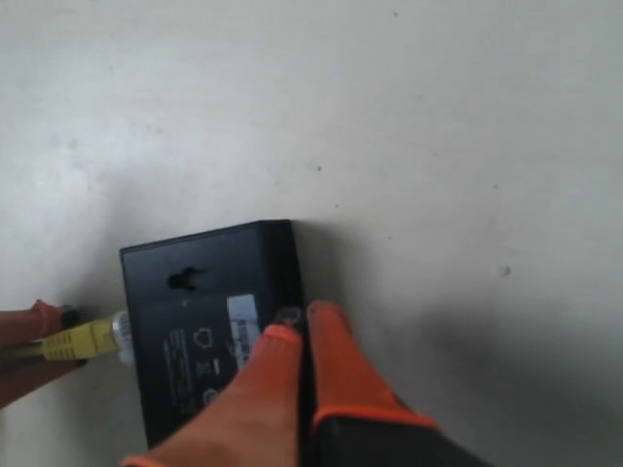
Q1. Align with the black network box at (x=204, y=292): left or right?
1) right 2) left
A1. 2) left

Q2. Still short of the black network box after the jaws advance 1 centimetre straight ahead?
1) Yes 2) No
A2. 1) Yes

